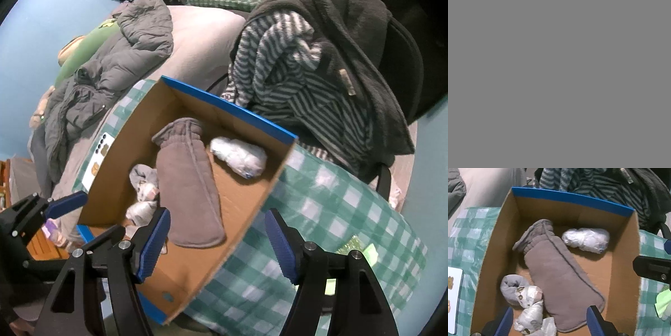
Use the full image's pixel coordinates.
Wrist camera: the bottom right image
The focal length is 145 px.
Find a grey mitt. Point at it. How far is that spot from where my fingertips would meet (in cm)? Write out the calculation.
Where the fingertips would meet: pixel (549, 307), depth ≈ 13.1 cm
Grey mitt: pixel (560, 281), depth ≈ 24.4 cm
Ahead = object depth - fingertip depth = 24.4 - 13.1 = 11.3 cm
Right of the fingertips ≈ 2.0 cm
Down from the fingertips ≈ -1.5 cm
Straight-line distance = √(ahead² + right² + down²) = √(11.3² + 2.0² + (-1.5)²) = 11.6 cm
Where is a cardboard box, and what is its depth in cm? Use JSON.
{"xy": [573, 204], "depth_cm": 23.3}
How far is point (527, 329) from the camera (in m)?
0.221
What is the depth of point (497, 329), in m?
0.084
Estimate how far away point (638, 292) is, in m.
0.174
